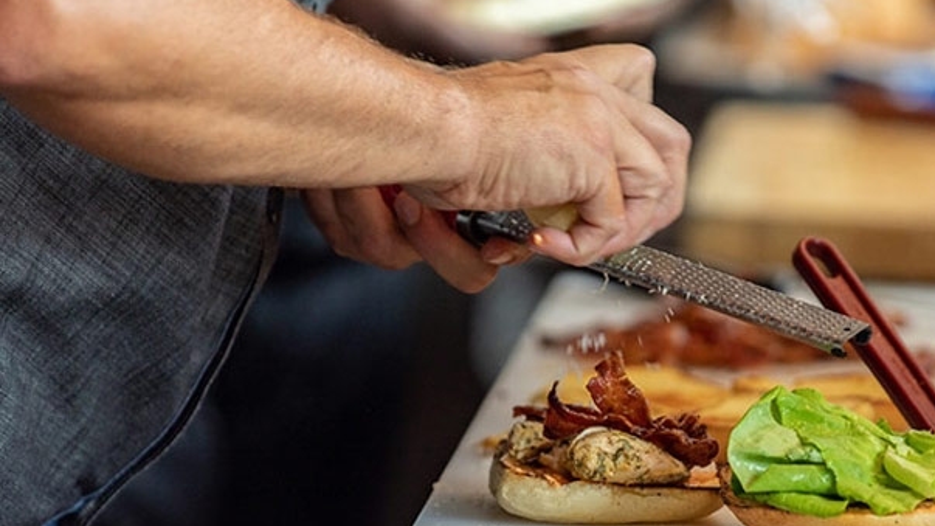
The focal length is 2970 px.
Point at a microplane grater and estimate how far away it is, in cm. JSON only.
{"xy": [695, 286], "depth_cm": 150.4}
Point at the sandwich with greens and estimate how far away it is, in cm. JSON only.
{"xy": [844, 477], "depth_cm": 139.9}
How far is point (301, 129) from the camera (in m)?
1.34
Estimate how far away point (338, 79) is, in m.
1.34
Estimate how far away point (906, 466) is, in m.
1.41
